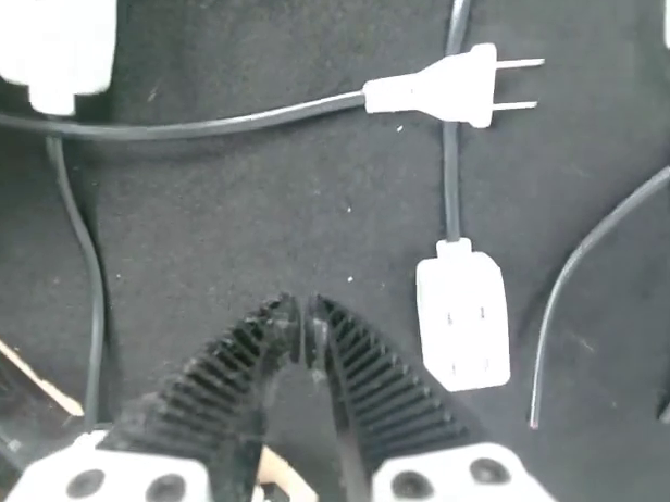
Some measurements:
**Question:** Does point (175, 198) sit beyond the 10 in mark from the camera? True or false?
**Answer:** false

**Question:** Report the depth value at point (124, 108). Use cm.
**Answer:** Looks like 16.5 cm.

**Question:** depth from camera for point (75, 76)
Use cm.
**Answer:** About 14.4 cm.

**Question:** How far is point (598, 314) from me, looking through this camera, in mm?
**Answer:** Somewhere near 200 mm.

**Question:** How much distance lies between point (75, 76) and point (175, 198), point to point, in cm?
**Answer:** roughly 5.0 cm

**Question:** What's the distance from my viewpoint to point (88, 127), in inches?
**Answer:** I'd say 6.5 in.

